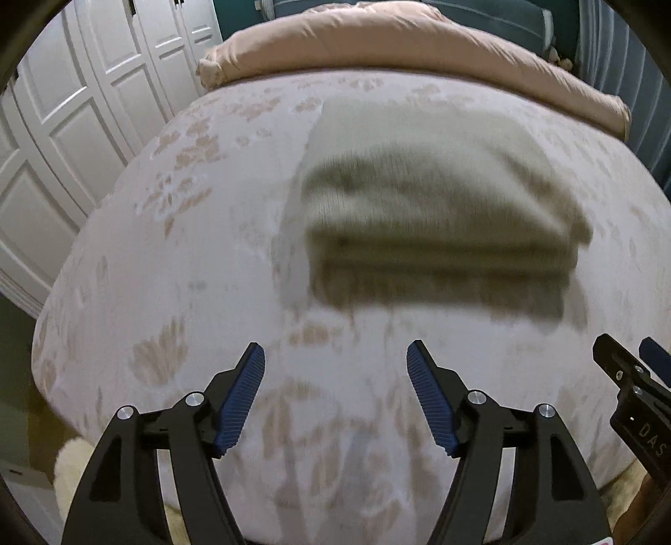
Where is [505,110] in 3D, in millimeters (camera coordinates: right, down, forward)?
(342, -340, 361)

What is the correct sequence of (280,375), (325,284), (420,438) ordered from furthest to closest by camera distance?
(325,284), (280,375), (420,438)

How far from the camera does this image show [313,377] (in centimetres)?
14.4

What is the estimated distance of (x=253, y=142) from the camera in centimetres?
29.9

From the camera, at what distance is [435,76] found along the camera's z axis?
18.64 inches

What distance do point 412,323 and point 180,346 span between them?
0.159m

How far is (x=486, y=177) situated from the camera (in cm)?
14.6

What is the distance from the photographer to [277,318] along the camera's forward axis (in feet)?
0.541

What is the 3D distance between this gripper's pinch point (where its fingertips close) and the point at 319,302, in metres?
0.046

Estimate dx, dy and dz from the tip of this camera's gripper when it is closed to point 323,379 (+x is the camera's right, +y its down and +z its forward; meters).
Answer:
(-0.008, 0.025, 0.012)

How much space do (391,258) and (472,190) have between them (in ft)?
0.235

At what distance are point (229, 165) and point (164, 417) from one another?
285mm

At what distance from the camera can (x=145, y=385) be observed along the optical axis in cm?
13.6

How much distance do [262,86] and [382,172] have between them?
55.1 centimetres

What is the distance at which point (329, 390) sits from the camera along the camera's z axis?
0.456 ft

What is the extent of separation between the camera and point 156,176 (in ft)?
0.938

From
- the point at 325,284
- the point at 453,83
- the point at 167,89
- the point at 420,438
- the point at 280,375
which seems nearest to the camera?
the point at 420,438

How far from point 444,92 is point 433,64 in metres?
0.226

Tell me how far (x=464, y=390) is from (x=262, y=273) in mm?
153

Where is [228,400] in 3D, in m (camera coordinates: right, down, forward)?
(-0.037, 0.042, 0.074)

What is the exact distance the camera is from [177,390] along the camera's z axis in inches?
5.36

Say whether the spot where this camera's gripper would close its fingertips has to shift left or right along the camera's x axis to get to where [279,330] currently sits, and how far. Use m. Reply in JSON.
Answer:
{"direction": "left", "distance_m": 0.037}

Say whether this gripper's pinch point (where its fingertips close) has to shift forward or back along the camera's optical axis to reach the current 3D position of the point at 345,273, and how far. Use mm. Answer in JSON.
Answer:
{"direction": "forward", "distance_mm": 50}

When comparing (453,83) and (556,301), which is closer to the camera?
(556,301)

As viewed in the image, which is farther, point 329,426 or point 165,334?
point 165,334

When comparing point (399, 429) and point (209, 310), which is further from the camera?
point (209, 310)

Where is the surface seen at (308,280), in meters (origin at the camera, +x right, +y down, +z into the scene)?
(-0.020, 0.003, 0.180)
